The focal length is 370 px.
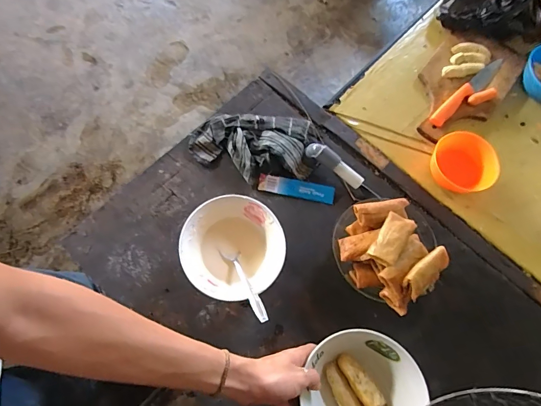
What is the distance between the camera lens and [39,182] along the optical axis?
4.876ft

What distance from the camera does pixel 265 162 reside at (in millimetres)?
637

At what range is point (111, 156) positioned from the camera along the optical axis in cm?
151.2

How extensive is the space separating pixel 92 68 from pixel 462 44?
1.559 metres

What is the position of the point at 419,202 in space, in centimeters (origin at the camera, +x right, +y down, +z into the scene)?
(27.2, -0.1, 69.1)

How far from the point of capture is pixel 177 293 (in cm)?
58.4

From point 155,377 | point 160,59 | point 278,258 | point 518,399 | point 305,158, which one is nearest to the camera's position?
point 155,377

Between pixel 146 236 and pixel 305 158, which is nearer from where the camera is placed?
pixel 146 236

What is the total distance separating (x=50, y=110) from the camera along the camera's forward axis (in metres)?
1.598

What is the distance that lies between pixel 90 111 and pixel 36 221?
1.770ft

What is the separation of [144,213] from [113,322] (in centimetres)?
30.6

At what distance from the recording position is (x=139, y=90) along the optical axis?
5.365 ft

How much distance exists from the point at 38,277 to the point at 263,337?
36.1cm

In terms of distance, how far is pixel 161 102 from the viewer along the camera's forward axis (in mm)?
1639

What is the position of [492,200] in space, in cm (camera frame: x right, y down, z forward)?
(42.8, -0.5, 73.8)

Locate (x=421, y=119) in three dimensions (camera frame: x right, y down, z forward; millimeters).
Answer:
(309, -172, 773)

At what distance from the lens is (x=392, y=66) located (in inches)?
32.66

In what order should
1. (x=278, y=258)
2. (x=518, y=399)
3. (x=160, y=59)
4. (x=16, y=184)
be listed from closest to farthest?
(x=518, y=399), (x=278, y=258), (x=16, y=184), (x=160, y=59)

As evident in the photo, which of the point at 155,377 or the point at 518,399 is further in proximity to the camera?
the point at 518,399

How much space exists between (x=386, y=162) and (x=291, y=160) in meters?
0.191

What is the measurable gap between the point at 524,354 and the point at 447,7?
0.758 m

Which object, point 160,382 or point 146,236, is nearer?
point 160,382

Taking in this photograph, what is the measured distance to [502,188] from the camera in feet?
2.465
